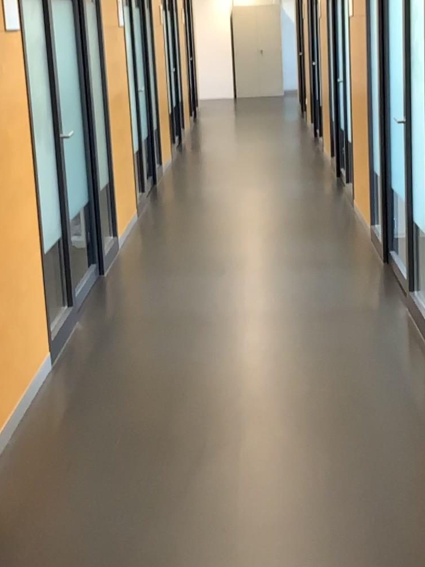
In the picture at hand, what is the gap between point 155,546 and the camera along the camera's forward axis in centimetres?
291

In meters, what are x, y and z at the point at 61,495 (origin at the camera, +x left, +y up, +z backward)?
(0.51, -0.71, -3.26)

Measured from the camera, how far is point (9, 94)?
3.74 m

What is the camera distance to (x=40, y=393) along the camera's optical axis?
411cm

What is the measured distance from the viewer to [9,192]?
3.75 m

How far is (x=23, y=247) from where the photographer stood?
3919 millimetres

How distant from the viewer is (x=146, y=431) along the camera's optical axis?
3.68 meters

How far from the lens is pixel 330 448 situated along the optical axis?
11.3 feet

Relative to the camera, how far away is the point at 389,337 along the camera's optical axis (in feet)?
15.0

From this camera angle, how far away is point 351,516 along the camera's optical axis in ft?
9.82
